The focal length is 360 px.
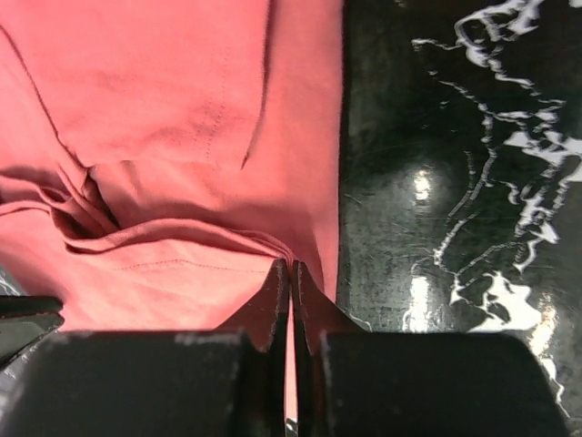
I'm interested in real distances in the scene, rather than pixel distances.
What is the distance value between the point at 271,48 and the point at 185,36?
33mm

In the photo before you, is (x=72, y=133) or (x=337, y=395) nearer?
(x=337, y=395)

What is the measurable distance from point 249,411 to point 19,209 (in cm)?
23.2

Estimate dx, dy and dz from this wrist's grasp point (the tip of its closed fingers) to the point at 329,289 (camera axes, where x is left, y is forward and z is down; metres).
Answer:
(-0.020, 0.035, 0.015)

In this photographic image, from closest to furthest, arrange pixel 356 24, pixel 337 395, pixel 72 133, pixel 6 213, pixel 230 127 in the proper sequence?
pixel 337 395 → pixel 356 24 → pixel 230 127 → pixel 72 133 → pixel 6 213

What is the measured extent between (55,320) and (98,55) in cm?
20.3

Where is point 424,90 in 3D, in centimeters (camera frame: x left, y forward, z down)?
(-4.5, 12.3, -4.6)

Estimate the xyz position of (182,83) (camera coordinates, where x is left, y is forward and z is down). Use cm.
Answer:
(4.4, 14.0, -5.5)

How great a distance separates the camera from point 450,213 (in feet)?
0.484

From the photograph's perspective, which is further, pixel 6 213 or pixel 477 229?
pixel 6 213

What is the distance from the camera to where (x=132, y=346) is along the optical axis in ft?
0.110

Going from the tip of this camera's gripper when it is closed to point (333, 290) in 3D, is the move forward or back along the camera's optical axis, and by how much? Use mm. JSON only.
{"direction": "forward", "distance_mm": 36}

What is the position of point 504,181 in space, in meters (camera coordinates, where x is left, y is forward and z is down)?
(-0.079, 0.133, -0.015)

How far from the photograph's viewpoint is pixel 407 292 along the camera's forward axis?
18.1 centimetres

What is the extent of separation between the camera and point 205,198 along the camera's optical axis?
170 mm

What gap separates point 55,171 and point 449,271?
0.688ft

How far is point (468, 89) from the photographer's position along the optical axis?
0.119m

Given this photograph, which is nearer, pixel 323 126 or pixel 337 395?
pixel 337 395

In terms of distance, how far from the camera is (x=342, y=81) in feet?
0.420

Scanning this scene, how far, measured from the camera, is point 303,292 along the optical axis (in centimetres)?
10.7

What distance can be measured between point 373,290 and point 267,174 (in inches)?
3.34

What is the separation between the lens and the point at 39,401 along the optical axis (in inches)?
1.20

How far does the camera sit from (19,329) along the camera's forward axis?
0.239m

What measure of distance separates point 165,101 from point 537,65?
133mm

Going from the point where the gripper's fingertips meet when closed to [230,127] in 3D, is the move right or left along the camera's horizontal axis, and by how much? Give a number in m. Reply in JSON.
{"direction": "left", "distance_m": 0.024}

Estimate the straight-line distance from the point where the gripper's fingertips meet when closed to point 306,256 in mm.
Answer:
25

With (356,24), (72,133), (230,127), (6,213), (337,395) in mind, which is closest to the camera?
(337,395)
